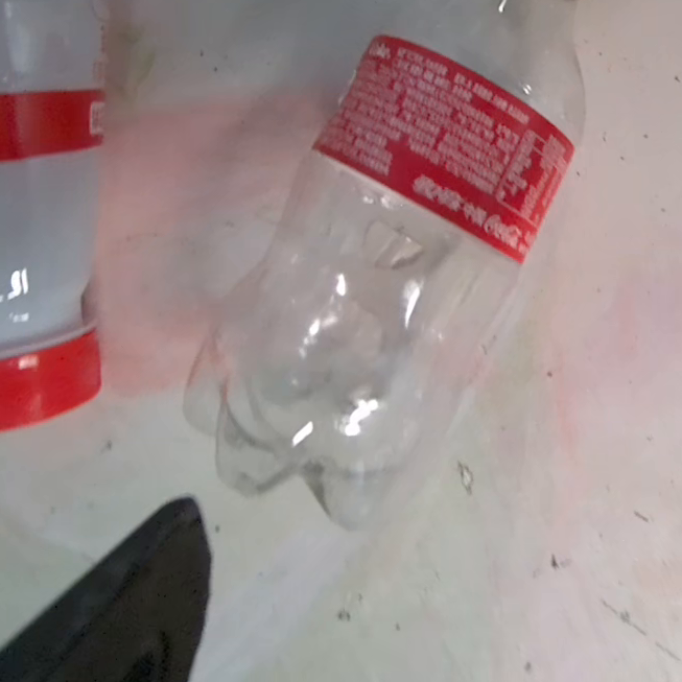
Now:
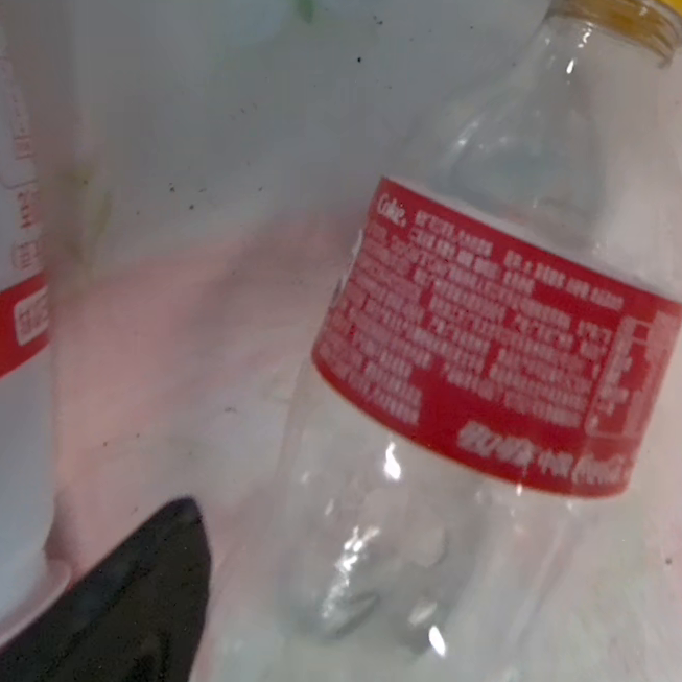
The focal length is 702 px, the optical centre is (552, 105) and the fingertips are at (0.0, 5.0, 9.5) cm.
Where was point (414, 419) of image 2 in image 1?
[385, 171]
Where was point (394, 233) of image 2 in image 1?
[381, 63]
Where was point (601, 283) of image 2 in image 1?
[515, 103]
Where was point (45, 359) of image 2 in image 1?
[98, 157]
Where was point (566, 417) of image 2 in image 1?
[484, 185]
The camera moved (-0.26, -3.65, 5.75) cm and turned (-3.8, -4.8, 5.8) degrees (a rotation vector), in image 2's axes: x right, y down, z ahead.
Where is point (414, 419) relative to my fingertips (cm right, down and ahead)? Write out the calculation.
In image 1: (385, 171)
Lens distortion: small
Without the rotation = (385, 171) rotated by (3.8, 4.8, -5.8) degrees = (452, 137)
Parallax in y = 137 - 419 = -282 px
Pixels from centre = 137 - 105 = 32 px
Depth = (focal length · move down - pixels from centre · move ahead) / parallax = (702 · (-3.65) - 32 · 5.75) / (-282) = (-2562.3 - 184) / (-282) = -2746.3 / (-282) = 9.7 cm
Right of the camera ≈ -1.9 cm
Down from the camera ≈ 4.0 cm
Offset = (right, down, depth) - fingertips = (-1.9, 4.0, 9.7) - (0.0, 5.0, 9.5) = (-1.9, -1.0, 0.2) cm
Between the fingers? maybe
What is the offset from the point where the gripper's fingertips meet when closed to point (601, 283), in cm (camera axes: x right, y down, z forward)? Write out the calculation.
In image 1: (515, 103)
Lens distortion: small
Without the rotation = (515, 103) rotated by (3.8, 4.8, -5.8) degrees = (571, 57)
Parallax in y = 57 - 283 = -226 px
Pixels from centre = 57 - 105 = -48 px
Depth = (focal length · move down - pixels from centre · move ahead) / parallax = (702 · (-3.65) - (-48) · 5.75) / (-226) = (-2562.3 - (-276)) / (-226) = -2286.3 / (-226) = 10.1 cm
Right of the camera ≈ 0.7 cm
Down from the camera ≈ 2.4 cm
Offset = (right, down, depth) - fingertips = (0.7, 2.4, 10.1) - (0.0, 5.0, 9.5) = (0.7, -2.6, 0.6) cm
Between the fingers? no
